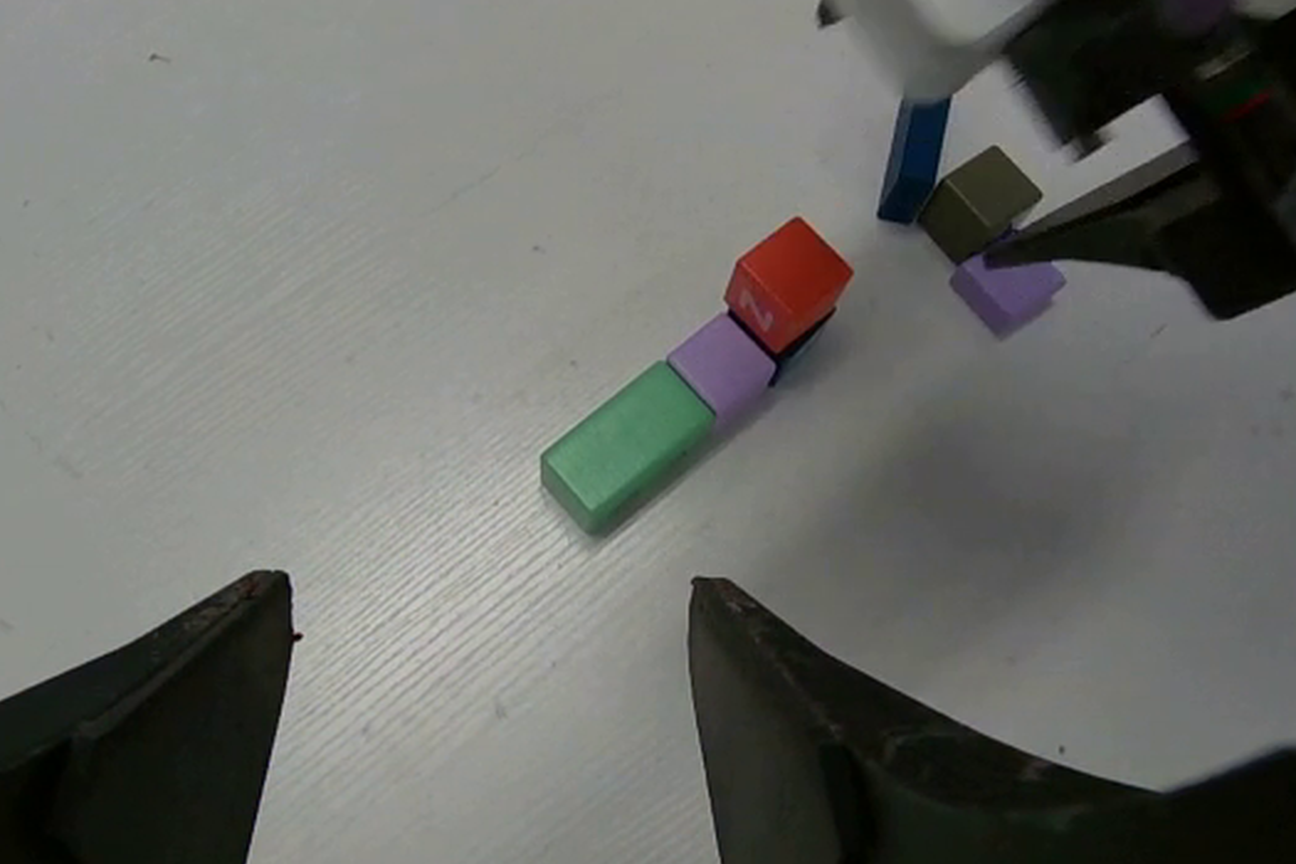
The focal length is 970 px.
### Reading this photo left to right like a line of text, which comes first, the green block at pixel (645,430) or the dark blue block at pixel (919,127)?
the green block

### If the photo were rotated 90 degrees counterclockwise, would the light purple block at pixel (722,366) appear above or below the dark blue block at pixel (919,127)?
below

